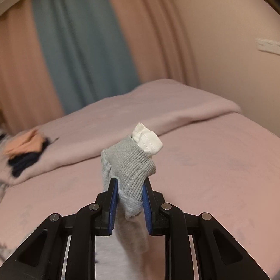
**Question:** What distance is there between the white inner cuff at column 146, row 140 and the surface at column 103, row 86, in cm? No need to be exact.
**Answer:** 131

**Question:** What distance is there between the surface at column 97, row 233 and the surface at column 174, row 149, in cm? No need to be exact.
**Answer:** 47

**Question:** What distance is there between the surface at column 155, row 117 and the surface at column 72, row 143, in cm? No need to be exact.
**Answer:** 44

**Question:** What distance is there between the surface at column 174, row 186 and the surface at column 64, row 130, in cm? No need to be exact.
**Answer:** 84

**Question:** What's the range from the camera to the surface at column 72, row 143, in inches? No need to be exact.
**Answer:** 25

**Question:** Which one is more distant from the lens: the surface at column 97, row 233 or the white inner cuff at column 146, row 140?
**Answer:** white inner cuff at column 146, row 140

